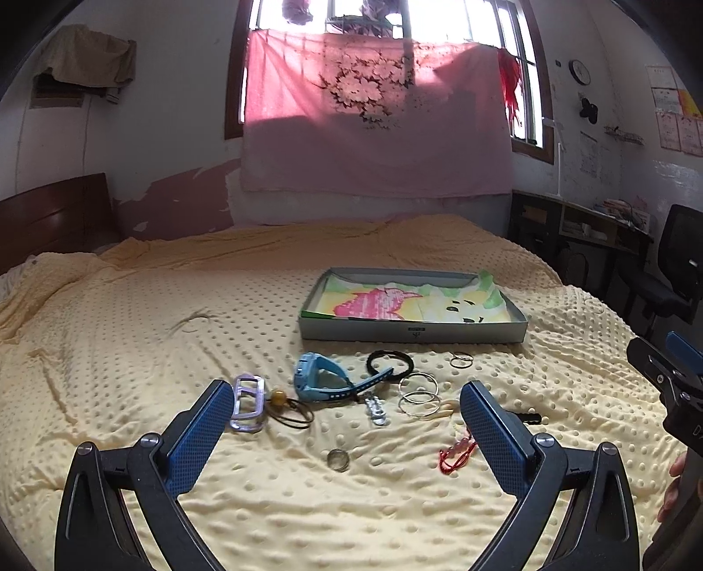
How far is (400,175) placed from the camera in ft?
3.73

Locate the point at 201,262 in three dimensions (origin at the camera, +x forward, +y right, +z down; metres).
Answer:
(0.921, -0.560, -0.166)

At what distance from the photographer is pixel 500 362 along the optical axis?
0.31 m

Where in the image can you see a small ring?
(337, 460)

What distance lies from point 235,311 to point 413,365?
12.56 inches

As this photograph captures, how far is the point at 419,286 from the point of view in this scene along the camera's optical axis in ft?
1.86

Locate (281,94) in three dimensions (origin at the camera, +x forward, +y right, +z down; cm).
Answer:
(96.8, -31.6, -101.1)

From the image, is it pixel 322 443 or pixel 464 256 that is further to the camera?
pixel 464 256

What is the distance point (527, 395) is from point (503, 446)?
0.783 ft

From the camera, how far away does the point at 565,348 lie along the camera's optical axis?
1.058ft

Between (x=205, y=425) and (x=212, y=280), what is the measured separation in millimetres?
581

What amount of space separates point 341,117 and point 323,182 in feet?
1.08

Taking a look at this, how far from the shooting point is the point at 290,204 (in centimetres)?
121.0

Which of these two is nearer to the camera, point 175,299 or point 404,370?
point 404,370

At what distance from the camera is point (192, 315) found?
1.440 feet

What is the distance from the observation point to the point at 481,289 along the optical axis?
524 mm

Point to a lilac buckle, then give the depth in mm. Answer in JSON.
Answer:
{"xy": [248, 402], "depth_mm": 277}

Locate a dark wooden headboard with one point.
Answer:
(48, 215)

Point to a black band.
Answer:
(390, 361)

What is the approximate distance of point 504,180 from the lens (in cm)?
108.6

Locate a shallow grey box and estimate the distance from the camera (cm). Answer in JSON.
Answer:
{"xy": [413, 332], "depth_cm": 36.0}

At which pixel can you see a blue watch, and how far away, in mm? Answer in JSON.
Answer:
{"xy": [321, 378], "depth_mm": 317}
